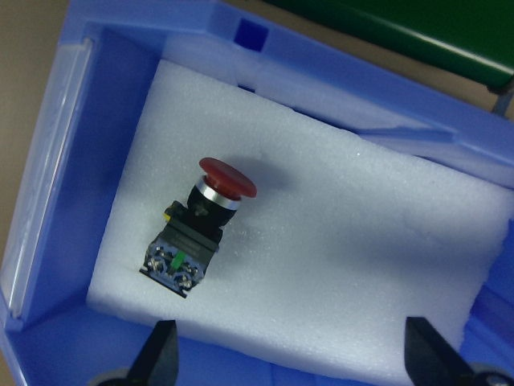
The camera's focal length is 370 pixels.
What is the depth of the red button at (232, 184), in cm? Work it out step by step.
True span ≈ 3.5 cm
Edge pixels: (199, 162), (250, 196)
Span in the image = √((250 - 199)² + (196 - 162)²) = 61 px
Distance = focal length · true span / span in the image = 370 · 3.5 / 61 = 21.2 cm
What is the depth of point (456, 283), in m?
0.26
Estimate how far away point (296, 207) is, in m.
0.25
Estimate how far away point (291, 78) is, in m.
0.14
